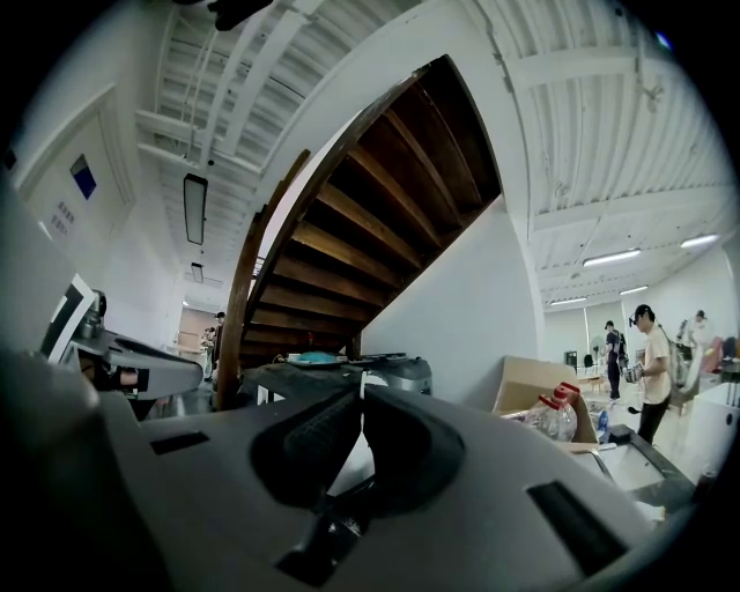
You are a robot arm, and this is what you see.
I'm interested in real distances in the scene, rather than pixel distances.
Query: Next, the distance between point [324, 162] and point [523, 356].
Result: Around 181.7cm.
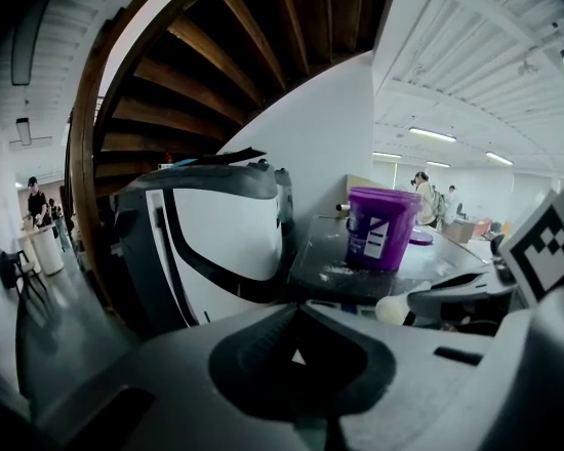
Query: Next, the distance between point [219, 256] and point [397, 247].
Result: Around 46.0cm.
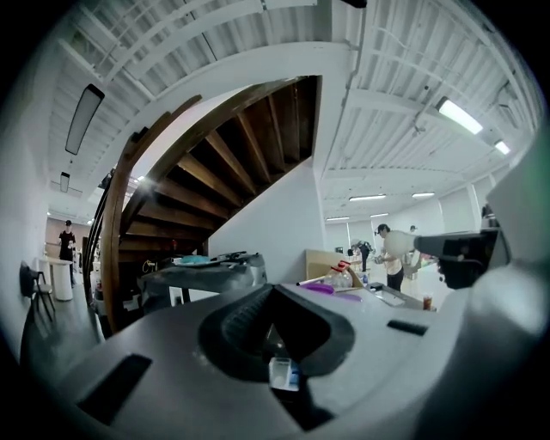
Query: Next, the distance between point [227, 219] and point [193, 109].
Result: Around 139.0cm.
